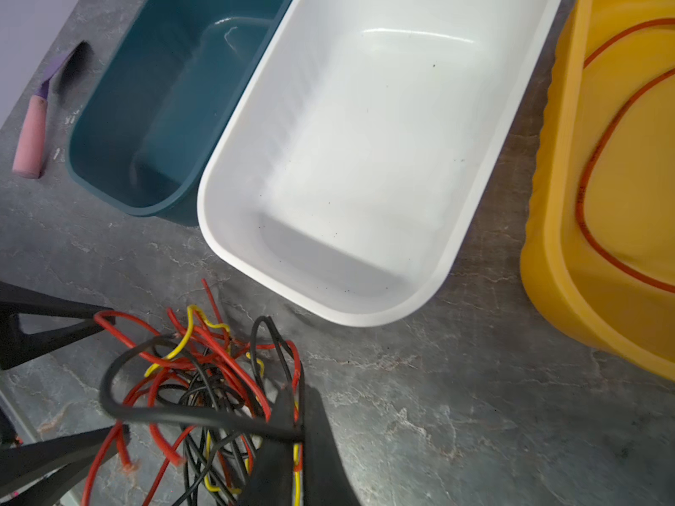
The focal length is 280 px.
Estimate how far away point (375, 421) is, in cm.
18.8
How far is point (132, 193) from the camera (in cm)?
29.1
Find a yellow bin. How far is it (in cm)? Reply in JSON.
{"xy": [624, 317], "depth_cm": 15.9}
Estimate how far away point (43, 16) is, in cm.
46.0
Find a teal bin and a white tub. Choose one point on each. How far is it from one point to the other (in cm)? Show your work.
Teal bin: pixel (157, 111), depth ≈ 31.6 cm
White tub: pixel (354, 159), depth ≈ 23.4 cm
Gap in the image plane ≈ 21.6 cm
Depth gap = 31.6 − 23.4 = 8.2 cm
Distance = √(gap in the image plane² + depth gap²) = √(21.6² + 8.2²) = 23.1 cm
